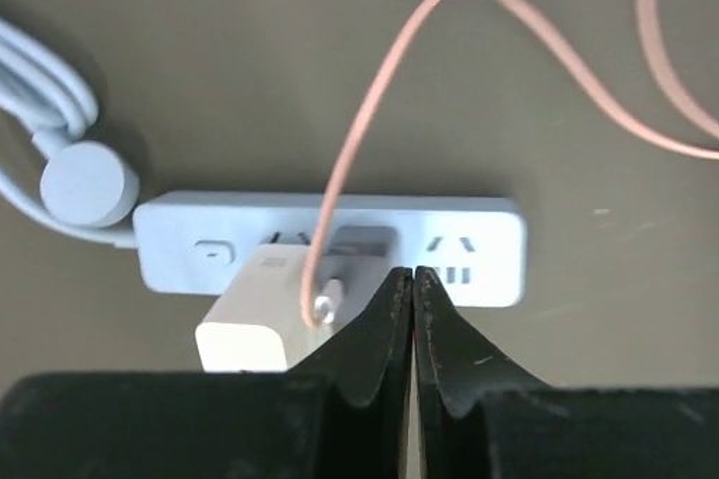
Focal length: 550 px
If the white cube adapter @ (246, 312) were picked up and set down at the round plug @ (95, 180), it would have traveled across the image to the left.
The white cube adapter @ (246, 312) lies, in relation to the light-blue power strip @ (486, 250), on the left side of it in the image.
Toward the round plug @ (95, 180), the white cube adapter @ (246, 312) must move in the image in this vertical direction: up.
